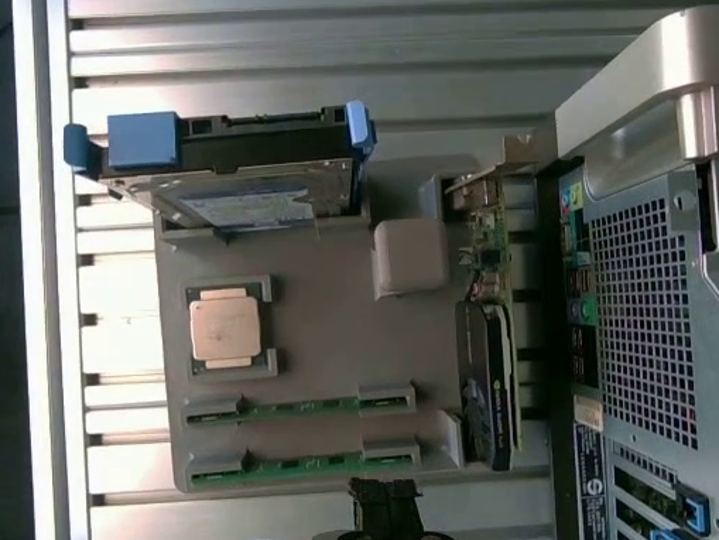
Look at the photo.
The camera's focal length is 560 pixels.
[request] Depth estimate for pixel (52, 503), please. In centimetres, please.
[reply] 35.5 cm
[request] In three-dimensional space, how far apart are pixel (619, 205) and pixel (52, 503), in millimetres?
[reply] 391 mm
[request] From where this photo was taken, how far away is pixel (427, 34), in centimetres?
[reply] 38.7 cm
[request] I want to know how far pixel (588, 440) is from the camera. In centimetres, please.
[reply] 35.4 cm
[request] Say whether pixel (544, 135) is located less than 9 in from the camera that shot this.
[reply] No
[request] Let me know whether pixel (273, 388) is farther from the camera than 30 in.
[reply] No
